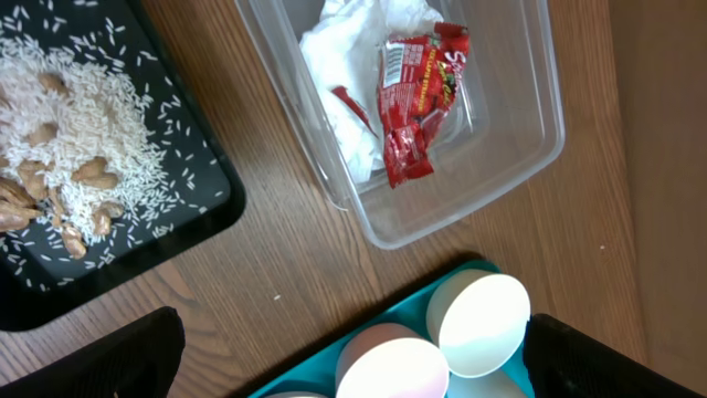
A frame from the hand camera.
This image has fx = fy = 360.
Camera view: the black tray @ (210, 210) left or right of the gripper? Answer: left
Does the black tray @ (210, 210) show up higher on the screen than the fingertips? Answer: yes
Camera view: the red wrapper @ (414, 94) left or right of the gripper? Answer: right
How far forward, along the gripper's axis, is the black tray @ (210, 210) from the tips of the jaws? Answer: around 0.195 m
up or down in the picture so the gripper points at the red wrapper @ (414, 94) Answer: up
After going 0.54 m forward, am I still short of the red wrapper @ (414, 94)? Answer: no
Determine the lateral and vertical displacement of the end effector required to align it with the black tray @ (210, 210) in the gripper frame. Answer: left by 0.121 m and down by 0.068 m
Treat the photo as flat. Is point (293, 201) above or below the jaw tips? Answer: above
